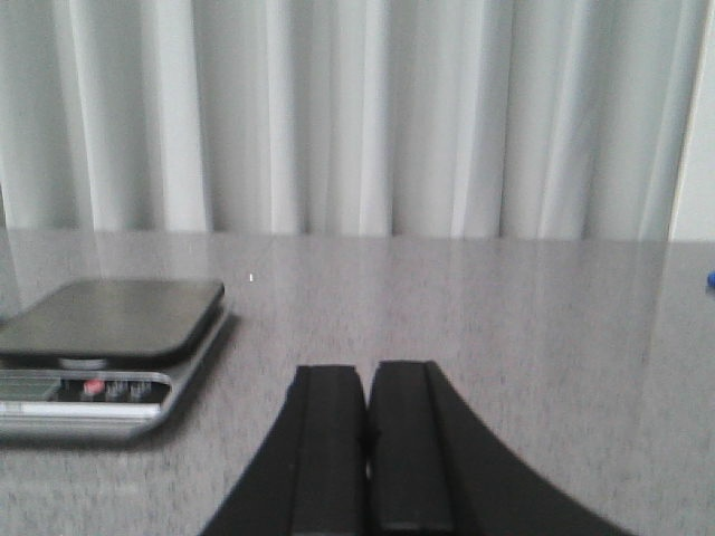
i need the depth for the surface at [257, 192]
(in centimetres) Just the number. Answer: 81.1
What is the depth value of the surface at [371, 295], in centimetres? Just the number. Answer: 56.6
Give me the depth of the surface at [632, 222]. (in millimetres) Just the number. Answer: 795
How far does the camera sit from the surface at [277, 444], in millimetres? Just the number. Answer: 89
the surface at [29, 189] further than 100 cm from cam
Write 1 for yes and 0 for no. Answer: 0
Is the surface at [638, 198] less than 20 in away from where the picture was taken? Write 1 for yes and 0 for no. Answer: 0
